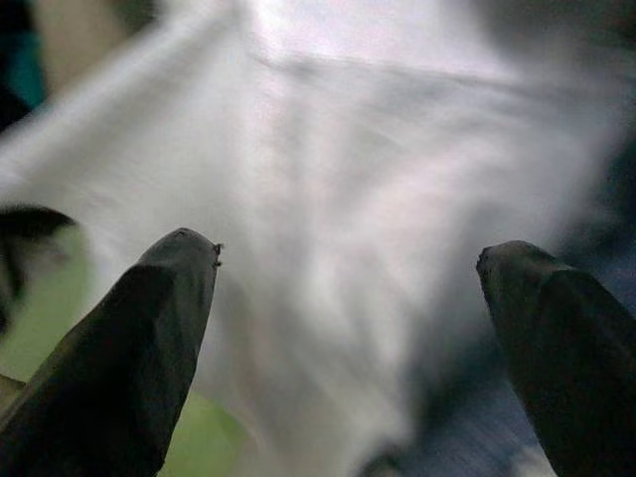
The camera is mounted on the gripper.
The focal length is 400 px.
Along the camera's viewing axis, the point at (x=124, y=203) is 8.0 inches out.
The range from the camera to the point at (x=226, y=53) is 5.8 inches.
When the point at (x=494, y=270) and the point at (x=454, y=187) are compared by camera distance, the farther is the point at (x=454, y=187).
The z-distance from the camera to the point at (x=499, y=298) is 3.6 inches.
